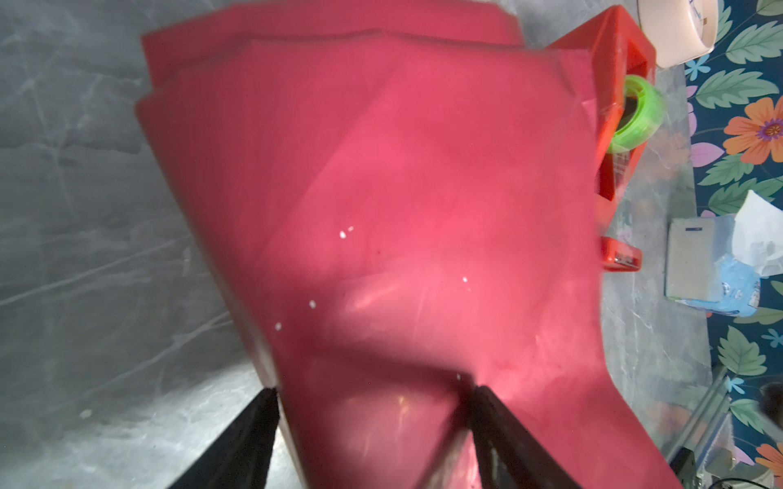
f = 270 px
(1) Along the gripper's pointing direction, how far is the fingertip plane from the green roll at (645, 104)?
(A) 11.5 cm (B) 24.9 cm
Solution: (A)
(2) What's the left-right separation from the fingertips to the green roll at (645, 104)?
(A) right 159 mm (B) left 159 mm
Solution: (A)
